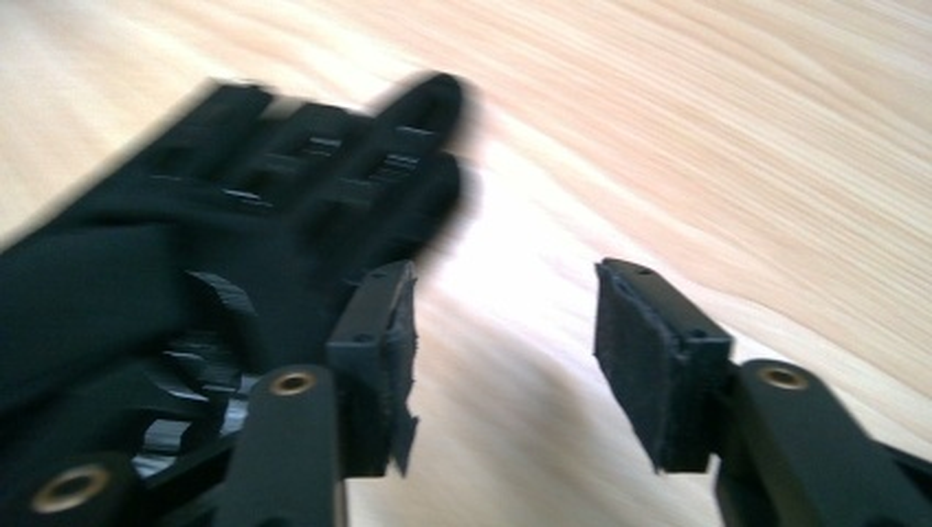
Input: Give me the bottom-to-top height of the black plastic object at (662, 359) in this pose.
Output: Around 4.7 cm.
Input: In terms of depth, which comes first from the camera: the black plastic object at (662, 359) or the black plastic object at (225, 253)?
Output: The black plastic object at (662, 359).
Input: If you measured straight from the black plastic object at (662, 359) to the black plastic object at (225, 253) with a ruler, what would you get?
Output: Around 10.8 cm.
